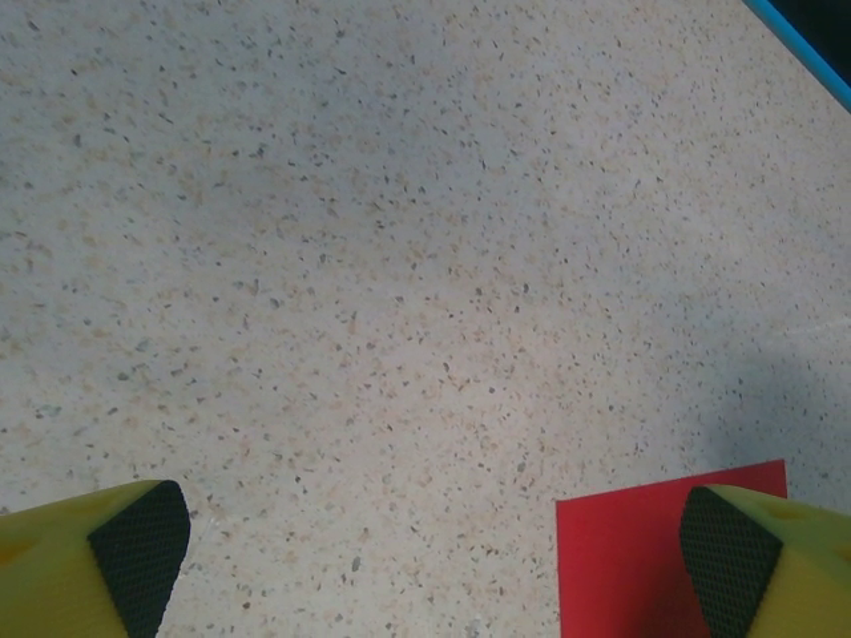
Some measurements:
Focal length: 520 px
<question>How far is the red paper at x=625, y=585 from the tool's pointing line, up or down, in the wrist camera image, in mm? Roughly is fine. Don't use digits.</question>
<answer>Down: one hundred sixty-six millimetres</answer>
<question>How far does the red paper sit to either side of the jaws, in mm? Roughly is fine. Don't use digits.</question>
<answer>Right: ninety-eight millimetres</answer>
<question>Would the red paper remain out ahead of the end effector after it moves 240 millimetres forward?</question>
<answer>Nope</answer>
